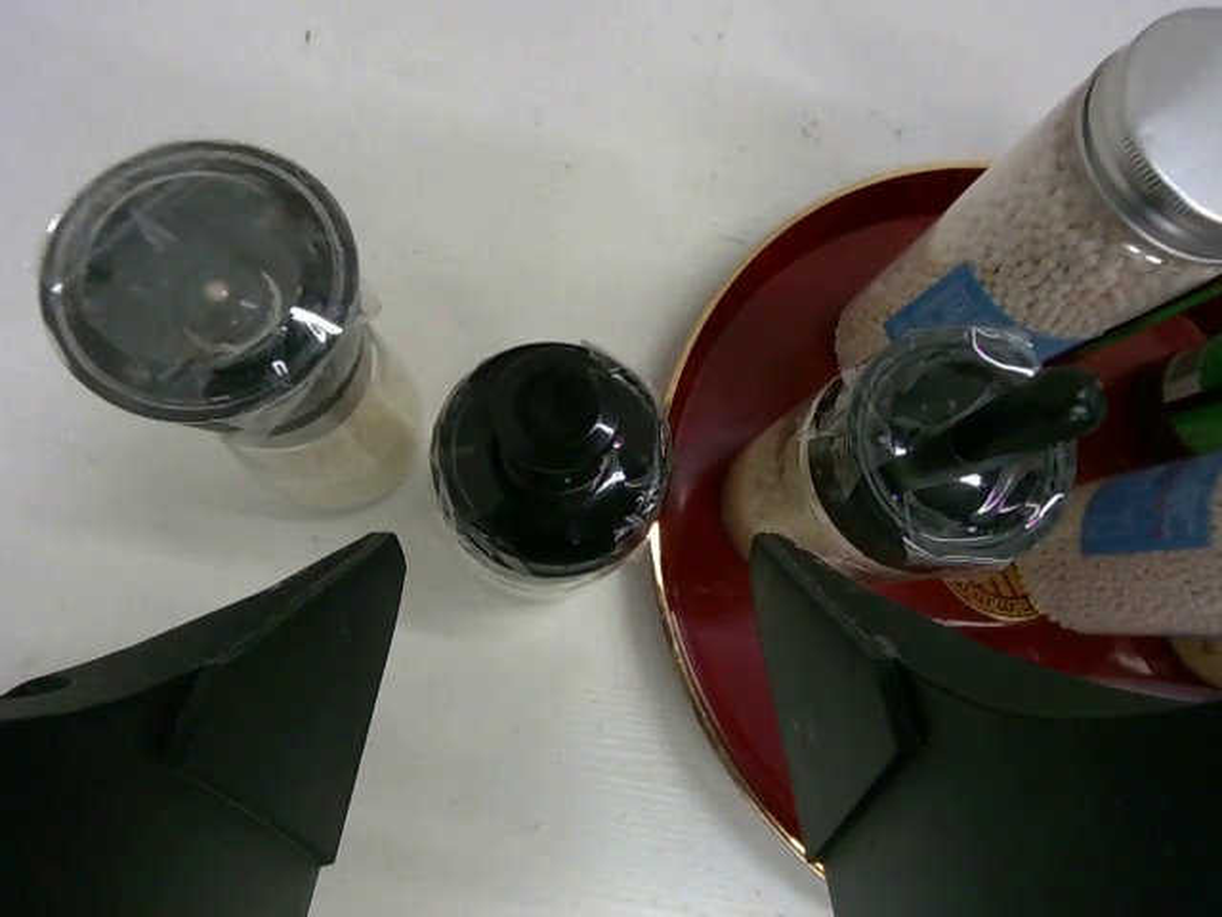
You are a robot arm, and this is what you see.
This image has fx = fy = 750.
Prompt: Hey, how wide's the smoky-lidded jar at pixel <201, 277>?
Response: about 0.058 meters

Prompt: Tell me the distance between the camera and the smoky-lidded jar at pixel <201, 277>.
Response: about 0.149 meters

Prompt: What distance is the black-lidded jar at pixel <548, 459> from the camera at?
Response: about 0.142 meters

